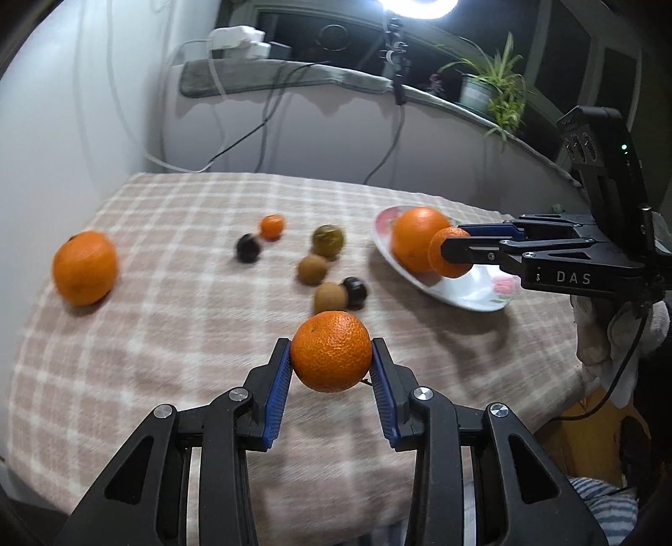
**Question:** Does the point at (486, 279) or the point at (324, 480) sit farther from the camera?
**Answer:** the point at (486, 279)

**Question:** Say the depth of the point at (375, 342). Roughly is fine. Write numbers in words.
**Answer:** twelve centimetres

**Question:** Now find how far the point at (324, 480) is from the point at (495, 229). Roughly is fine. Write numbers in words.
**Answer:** twenty-one centimetres

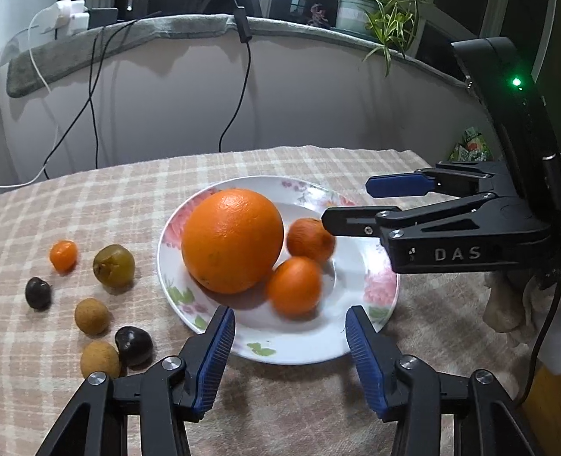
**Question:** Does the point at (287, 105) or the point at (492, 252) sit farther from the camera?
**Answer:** the point at (287, 105)

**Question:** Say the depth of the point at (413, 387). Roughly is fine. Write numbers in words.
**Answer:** six centimetres

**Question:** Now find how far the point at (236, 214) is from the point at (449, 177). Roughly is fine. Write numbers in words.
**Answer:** fifteen centimetres

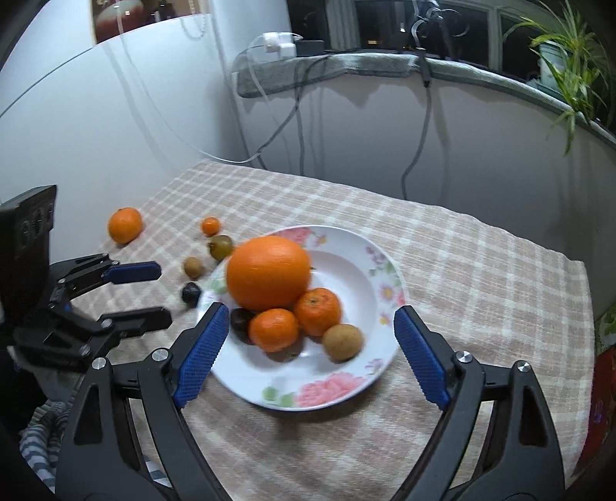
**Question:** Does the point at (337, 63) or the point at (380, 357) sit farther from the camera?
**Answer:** the point at (337, 63)

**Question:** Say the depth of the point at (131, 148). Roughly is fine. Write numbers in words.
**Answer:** thirty-seven centimetres

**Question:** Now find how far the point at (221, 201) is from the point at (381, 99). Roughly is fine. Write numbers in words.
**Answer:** thirty-four centimetres

